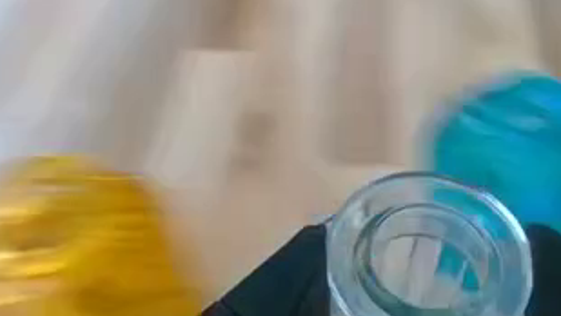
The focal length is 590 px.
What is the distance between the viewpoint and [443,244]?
101 millimetres

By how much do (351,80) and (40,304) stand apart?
8.60 inches

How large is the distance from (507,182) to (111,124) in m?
0.255

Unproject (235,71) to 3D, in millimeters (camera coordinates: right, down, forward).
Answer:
(-27, -55, 381)

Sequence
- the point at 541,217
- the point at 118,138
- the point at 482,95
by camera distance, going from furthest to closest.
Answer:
the point at 118,138
the point at 482,95
the point at 541,217

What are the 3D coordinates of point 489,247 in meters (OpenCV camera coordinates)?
(0.036, 0.016, 0.098)

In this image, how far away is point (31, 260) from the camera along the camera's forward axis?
18.7 cm

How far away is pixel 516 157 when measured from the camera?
0.602 ft

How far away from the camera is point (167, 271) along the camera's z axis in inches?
8.19

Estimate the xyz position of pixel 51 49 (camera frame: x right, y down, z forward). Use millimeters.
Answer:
(-154, -74, 433)

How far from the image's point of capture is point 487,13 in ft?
1.217

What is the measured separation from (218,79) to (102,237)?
0.201 meters

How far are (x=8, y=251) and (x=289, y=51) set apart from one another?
0.764ft

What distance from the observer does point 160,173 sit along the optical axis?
33.5 cm

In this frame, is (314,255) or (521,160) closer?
(314,255)

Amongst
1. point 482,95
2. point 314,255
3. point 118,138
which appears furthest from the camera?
point 118,138

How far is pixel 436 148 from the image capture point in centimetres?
21.0

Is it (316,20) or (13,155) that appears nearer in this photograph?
(13,155)

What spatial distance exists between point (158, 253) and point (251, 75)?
19.1 centimetres

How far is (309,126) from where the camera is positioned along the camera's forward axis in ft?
1.104

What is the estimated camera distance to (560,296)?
80 mm

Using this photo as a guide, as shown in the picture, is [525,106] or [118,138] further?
[118,138]
